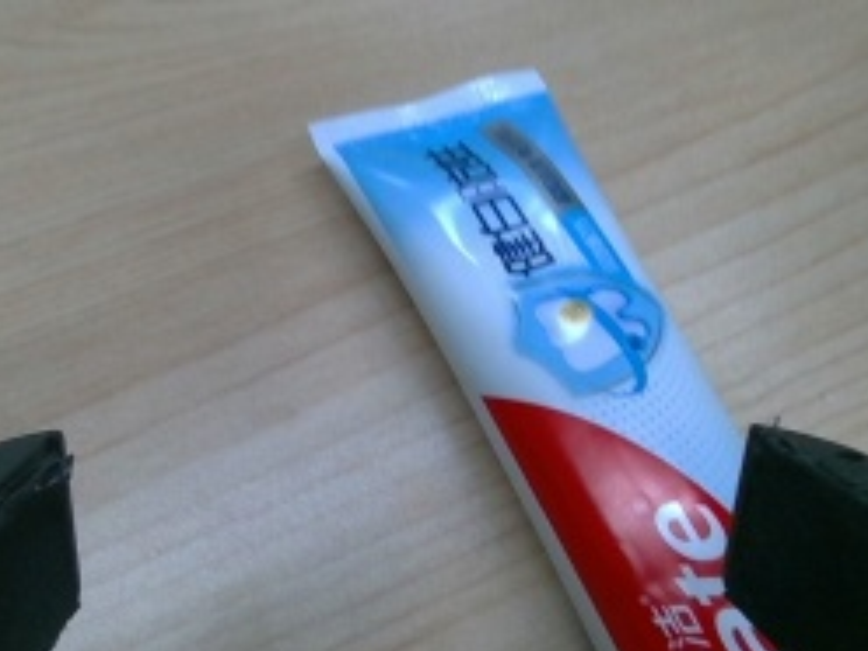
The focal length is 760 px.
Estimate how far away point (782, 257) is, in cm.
17.1
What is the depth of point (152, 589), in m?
0.15
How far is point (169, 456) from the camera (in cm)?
16.2
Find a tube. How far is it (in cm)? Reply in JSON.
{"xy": [460, 166], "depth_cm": 16.6}
